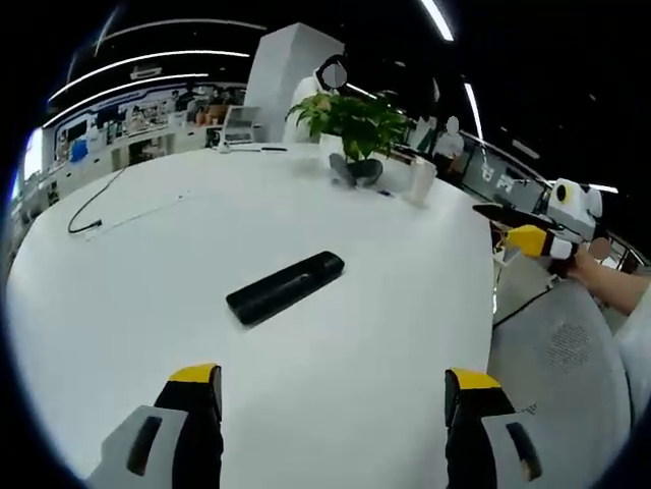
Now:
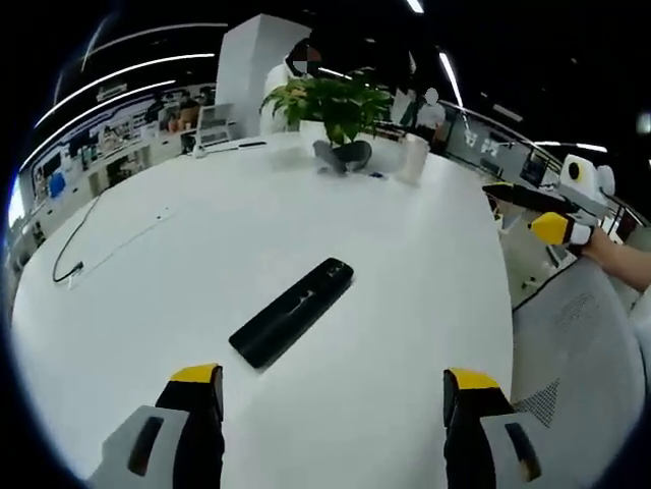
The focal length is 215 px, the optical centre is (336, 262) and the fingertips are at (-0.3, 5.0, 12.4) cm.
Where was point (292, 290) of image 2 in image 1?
[289, 270]
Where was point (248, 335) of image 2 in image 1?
[245, 297]
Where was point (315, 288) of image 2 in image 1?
[309, 273]
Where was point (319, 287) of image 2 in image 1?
[313, 271]
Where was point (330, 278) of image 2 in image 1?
[324, 267]
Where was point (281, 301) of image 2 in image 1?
[278, 276]
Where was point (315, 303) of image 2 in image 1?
[307, 283]
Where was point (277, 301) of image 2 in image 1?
[275, 275]
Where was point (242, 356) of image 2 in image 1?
[236, 312]
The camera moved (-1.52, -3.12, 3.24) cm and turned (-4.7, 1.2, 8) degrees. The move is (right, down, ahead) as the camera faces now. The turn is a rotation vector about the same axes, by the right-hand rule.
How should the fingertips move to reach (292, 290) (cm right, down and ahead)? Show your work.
Match in image 1: (289, 270)
Lens distortion: small
Corrected for the turn = (289, 270) rotated by (4.7, -1.2, -8) degrees = (285, 259)
Shift in y = 259 - 290 = -31 px
Pixels from centre = 259 - 262 = -3 px
Depth = (focal length * move down - pixels from centre * move ahead) / shift = (215 * (-3.12) - (-3) * 3.24) / (-31) = (-670.8 - (-9.72)) / (-31) = -661.08 / (-31) = 21.3 cm
Right of the camera = (x - centre x) * depth / focal length = (292 - 336) * 21.3 / 215 = -4.4 cm
Down from the camera = (y - centre y) * depth / focal length = (290 - 262) * 21.3 / 215 = 2.8 cm
Offset = (right, down, depth) - fingertips = (-4.4, 2.8, 21.3) - (-0.3, 5.0, 12.4) = (-4.1, -2.2, 8.9) cm
Between the fingers? no
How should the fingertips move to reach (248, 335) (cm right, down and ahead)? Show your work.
Match in image 1: (245, 297)
Lens distortion: too large to triangulate
Depth by eye ≈ 16.7 cm
Right of the camera ≈ -7.6 cm
Down from the camera ≈ 6.2 cm
Offset = (right, down, depth) - fingertips = (-7.6, 6.2, 16.7) - (-0.3, 5.0, 12.4) = (-7.3, 1.2, 4.3) cm
Between the fingers? no
